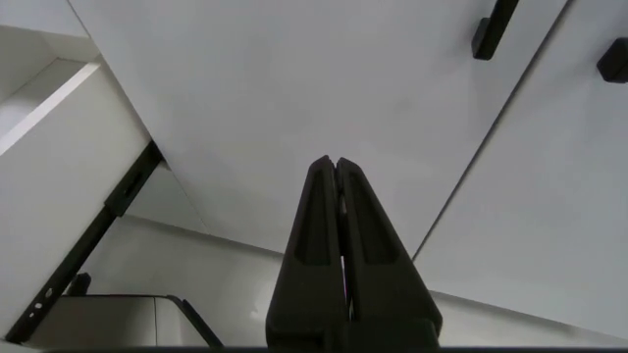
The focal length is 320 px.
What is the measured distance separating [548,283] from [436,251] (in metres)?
0.171

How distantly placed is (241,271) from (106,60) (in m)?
0.518

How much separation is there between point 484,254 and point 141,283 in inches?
27.26

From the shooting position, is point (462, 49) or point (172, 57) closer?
point (462, 49)

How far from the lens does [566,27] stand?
0.686ft

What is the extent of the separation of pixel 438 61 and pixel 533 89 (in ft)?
0.252

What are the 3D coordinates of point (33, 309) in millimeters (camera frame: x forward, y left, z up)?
(341, 298, -137)

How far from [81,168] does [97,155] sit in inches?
0.94

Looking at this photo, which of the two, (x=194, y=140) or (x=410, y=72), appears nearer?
(x=410, y=72)

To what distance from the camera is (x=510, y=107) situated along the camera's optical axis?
266 millimetres

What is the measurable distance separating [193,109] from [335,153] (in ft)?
0.560

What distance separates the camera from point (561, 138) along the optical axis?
276 mm

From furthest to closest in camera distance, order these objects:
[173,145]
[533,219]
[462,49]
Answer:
[173,145], [533,219], [462,49]

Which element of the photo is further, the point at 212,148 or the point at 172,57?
the point at 212,148

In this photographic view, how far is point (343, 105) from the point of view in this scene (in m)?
0.307

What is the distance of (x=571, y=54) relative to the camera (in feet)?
0.726

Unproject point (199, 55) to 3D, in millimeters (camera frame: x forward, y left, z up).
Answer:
(304, 109, 118)

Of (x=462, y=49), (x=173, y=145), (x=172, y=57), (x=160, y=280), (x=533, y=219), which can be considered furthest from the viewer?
(x=160, y=280)

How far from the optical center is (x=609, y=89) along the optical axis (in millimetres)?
234

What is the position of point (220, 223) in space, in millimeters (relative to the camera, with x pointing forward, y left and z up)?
(618, 180, -84)

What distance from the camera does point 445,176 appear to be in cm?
35.0

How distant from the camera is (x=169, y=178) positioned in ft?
1.742

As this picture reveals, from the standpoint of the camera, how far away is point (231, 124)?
0.373m
